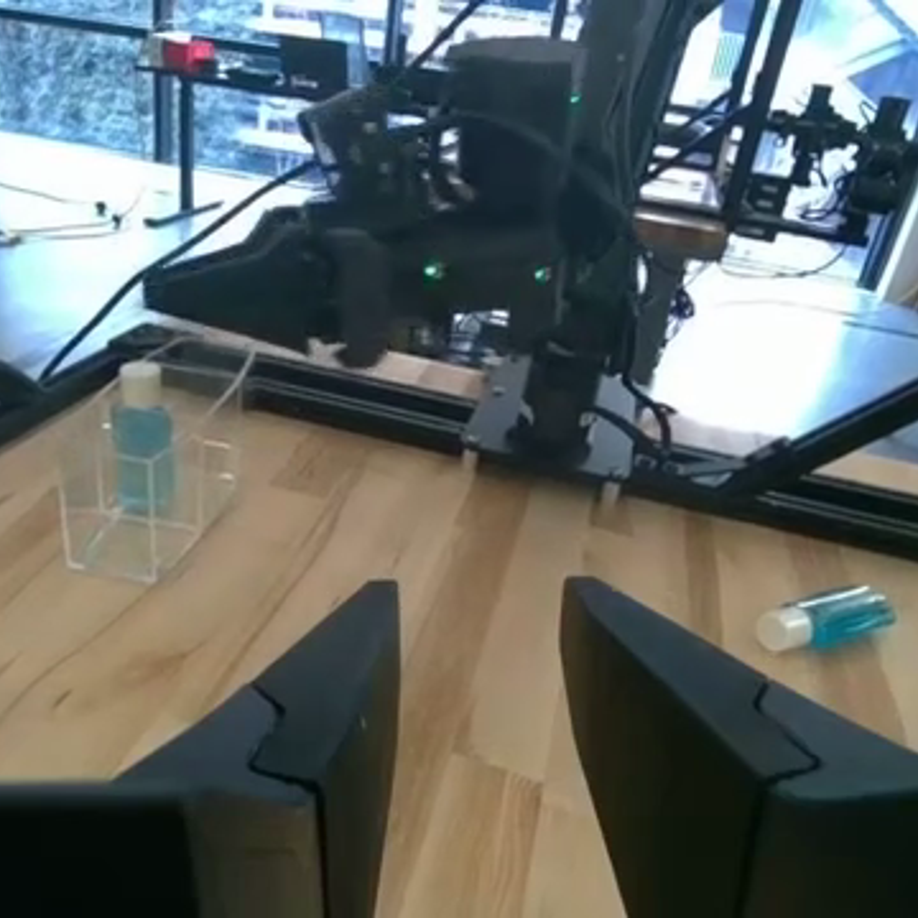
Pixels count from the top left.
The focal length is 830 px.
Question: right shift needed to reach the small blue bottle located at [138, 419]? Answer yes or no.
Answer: No.

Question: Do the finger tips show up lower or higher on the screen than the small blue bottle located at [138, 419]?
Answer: Lower.

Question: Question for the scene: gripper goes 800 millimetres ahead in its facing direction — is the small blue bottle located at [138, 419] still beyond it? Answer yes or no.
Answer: No.

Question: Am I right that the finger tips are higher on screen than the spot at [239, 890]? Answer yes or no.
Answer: Yes.

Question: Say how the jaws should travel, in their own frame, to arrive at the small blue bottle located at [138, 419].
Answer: 169 millimetres left, then 81 millimetres down, then 359 millimetres forward.

